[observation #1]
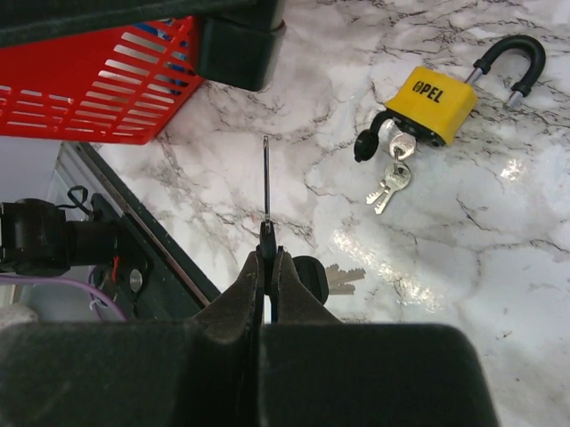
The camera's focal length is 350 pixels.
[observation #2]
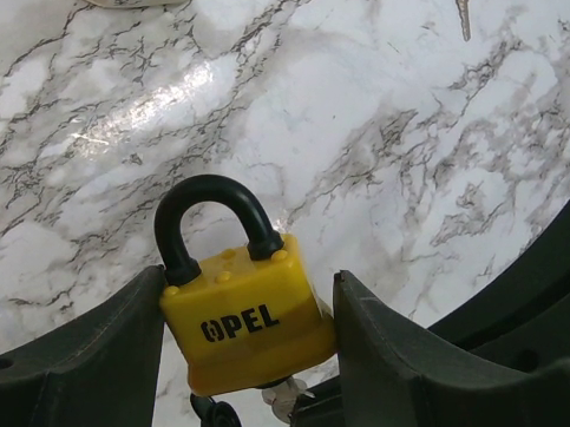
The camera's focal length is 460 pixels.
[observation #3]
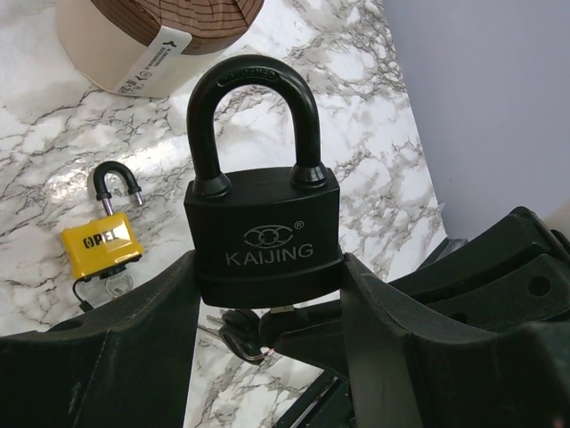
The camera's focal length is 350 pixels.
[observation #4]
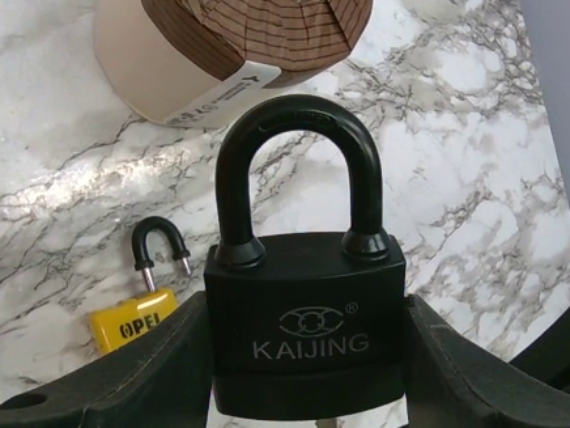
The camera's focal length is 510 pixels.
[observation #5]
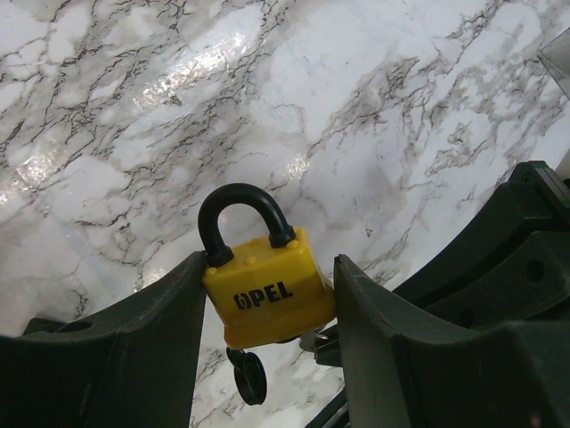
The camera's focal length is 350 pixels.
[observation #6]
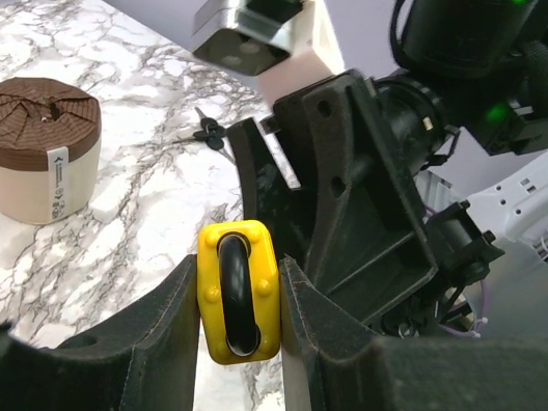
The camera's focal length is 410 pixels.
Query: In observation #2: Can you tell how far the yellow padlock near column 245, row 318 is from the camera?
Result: About 130 millimetres
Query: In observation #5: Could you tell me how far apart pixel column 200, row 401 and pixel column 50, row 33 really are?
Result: About 250 millimetres
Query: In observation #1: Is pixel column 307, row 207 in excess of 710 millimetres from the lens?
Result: No
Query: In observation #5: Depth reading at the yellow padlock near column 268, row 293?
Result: About 131 millimetres
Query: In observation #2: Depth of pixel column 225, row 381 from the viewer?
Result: About 135 millimetres
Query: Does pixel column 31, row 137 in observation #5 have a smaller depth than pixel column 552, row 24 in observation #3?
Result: Yes
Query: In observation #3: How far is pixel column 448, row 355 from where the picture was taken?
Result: About 47 millimetres
